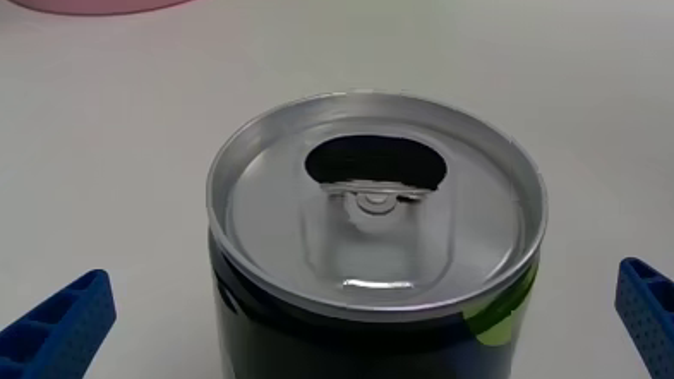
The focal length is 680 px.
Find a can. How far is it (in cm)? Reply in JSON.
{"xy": [376, 348], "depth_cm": 8.8}
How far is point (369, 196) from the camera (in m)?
0.107
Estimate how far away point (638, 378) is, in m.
0.196
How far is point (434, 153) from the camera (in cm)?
11.7
